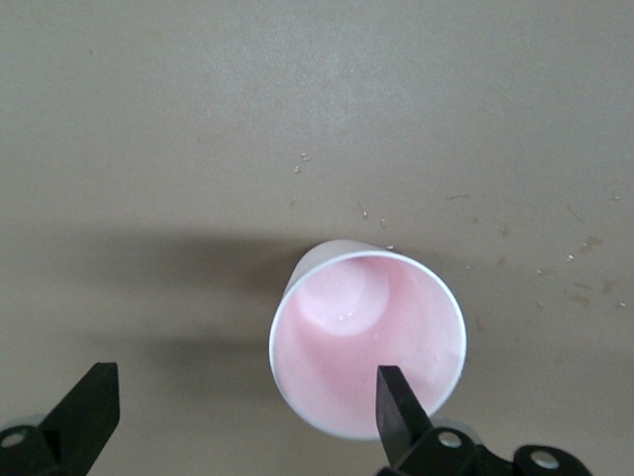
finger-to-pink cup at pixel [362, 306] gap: 9.9 cm.
